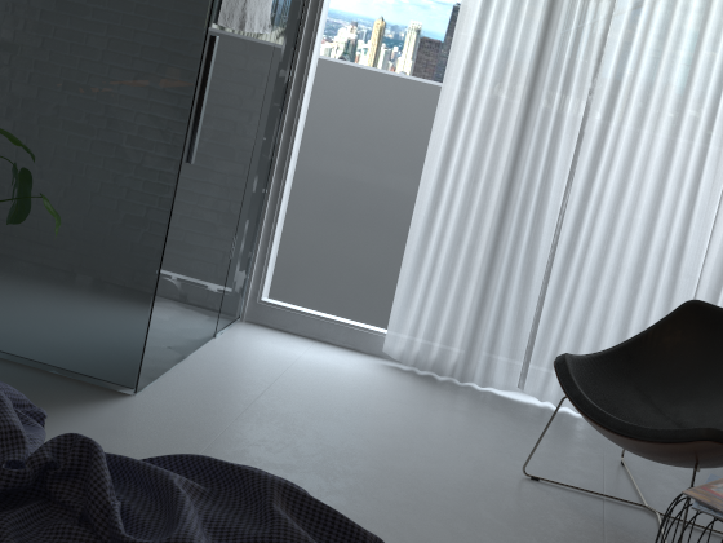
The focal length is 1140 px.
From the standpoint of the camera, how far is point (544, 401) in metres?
4.90

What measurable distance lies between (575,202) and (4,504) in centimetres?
323

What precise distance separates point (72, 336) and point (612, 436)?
1.87m

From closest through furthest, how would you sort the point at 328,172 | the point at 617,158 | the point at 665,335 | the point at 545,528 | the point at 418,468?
the point at 545,528
the point at 418,468
the point at 665,335
the point at 617,158
the point at 328,172

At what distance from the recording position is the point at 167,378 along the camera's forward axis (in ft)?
14.0

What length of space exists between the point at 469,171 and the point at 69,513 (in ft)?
10.2

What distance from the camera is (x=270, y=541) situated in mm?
1861

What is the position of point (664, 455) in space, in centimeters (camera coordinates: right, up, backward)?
(95, -57, -360)

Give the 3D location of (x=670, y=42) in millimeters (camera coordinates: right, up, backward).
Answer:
(1261, 933, -4553)

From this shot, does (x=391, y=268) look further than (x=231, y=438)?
Yes

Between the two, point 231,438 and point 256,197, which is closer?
point 231,438

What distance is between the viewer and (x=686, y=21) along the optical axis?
4510 millimetres

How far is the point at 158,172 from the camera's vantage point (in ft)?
12.7

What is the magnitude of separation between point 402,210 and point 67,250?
1.58 m

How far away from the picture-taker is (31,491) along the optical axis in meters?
2.00

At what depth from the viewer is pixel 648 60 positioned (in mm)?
4582

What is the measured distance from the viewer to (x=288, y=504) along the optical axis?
77.6 inches

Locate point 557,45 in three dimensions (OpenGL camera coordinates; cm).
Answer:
(81, 93, -464)

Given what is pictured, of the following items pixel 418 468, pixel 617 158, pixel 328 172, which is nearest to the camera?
pixel 418 468

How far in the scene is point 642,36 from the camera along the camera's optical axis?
454cm

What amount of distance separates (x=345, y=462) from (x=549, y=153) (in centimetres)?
161

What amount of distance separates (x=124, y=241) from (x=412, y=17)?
1.69 meters

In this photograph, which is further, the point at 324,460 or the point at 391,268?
the point at 391,268
